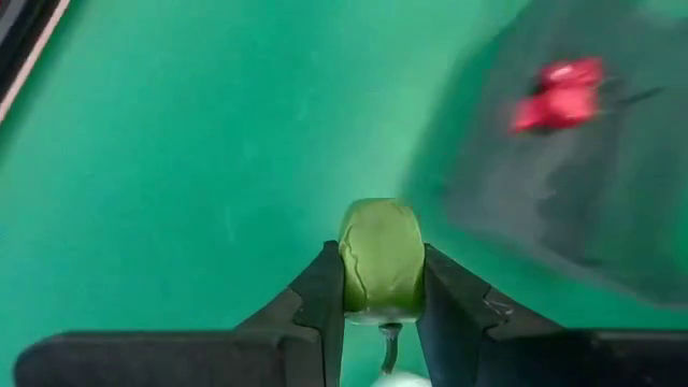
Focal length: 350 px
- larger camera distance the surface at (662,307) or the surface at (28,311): the surface at (662,307)
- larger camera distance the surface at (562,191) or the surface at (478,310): the surface at (562,191)
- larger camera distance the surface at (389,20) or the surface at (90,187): the surface at (389,20)
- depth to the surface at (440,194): 10 inches
